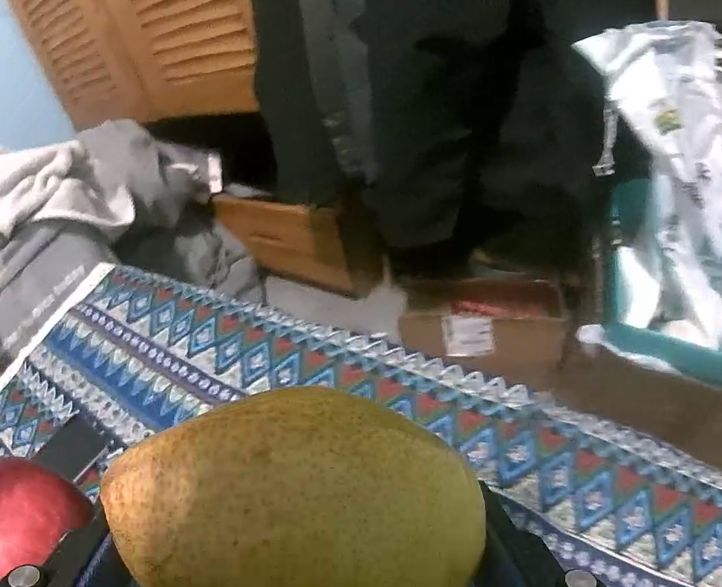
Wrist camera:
The estimated depth of the spot at pixel (x=189, y=361) from the camera is 16.9 inches.
The estimated depth of the spot at pixel (x=536, y=377) from the camera is 26.7 inches.
The estimated depth of the spot at pixel (x=581, y=458) from the camera is 11.1 inches.
The estimated depth of the spot at pixel (x=192, y=200) from the camera is 35.9 inches.
The estimated depth of the spot at pixel (x=451, y=556) from the camera is 3.2 inches.
The estimated depth of the spot at pixel (x=345, y=152) from the camera is 23.1 inches.
Measured from the camera, the spot at pixel (x=523, y=387) is 13.2 inches away.
